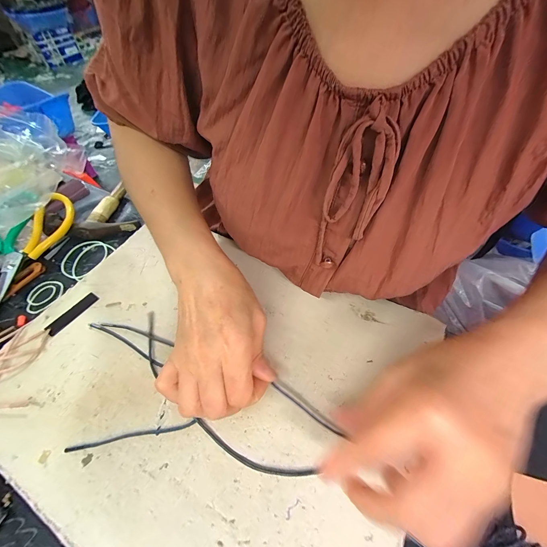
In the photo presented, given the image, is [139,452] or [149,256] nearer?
[139,452]

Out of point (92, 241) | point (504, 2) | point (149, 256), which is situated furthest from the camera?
point (92, 241)

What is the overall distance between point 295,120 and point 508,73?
0.360ft

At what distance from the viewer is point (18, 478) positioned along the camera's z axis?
0.693 feet

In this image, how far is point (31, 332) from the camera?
0.942 ft

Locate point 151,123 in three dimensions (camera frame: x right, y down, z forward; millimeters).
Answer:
(-104, -128, 228)

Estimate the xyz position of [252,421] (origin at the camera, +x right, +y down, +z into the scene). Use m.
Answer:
(-0.018, 0.126, 0.228)

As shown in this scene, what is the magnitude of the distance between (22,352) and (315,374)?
29.5 centimetres

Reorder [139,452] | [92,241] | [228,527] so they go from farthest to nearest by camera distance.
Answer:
[92,241], [139,452], [228,527]

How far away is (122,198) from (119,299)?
0.774 feet

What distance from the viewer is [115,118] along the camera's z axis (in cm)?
26.7

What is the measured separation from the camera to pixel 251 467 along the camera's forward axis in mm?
209

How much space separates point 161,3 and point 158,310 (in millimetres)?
252

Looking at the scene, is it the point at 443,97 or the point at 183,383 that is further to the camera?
the point at 183,383

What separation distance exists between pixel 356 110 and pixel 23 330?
1.244 feet

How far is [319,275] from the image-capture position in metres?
0.242

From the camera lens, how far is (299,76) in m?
0.157

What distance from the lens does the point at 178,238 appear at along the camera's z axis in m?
0.235

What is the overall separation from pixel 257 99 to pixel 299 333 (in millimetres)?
204

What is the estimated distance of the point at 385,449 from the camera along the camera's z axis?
149 mm

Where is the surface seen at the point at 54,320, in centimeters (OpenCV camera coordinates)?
(-24.2, 5.2, 29.5)

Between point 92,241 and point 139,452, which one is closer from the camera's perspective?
point 139,452

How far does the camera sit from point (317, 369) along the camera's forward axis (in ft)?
0.826
